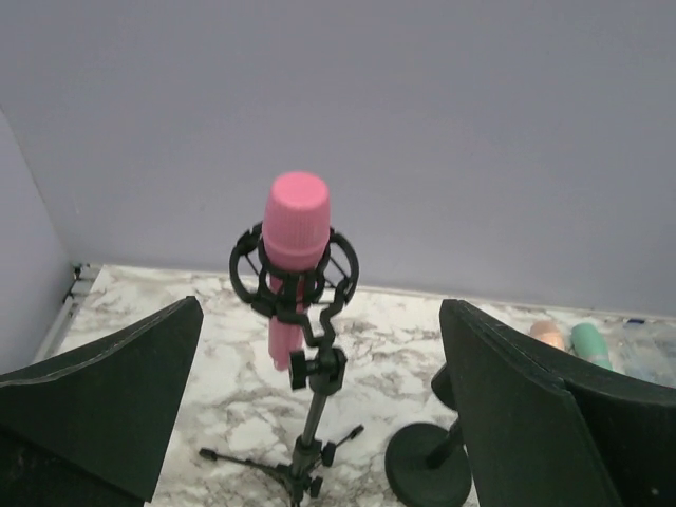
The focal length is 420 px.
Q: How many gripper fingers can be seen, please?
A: Two gripper fingers
Q: Ignoring left-right and up-down, how far ahead of the fingers along the tool axis is the pink microphone at (294, 227)?
A: 9.7 cm more.
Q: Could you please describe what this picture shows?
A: A pink microphone-shaped object is held upright in a black stand on a white marbled surface, with dark gripper fingers at either side and a few other items on the right.
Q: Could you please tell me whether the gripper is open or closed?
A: The gripper is open.
Q: Is the target, the pink microphone at (294, 227), left or right of where the fingers are?
A: Easy: left.
